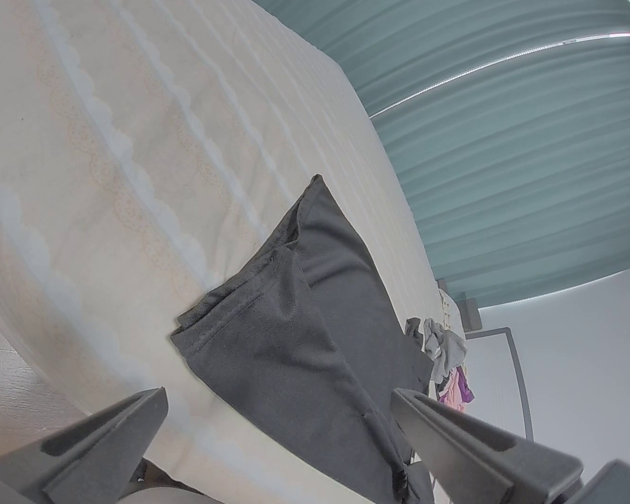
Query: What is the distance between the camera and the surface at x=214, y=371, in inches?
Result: The depth is 5.2 inches.
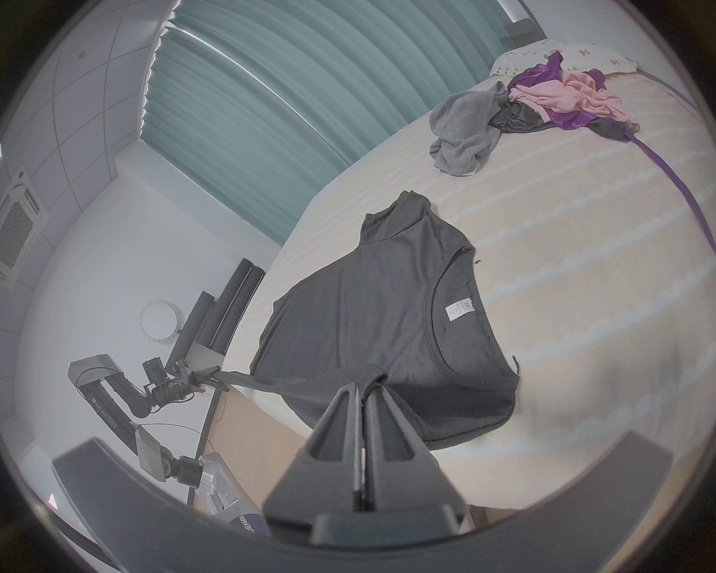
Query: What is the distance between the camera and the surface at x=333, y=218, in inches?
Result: The depth is 29.9 inches.
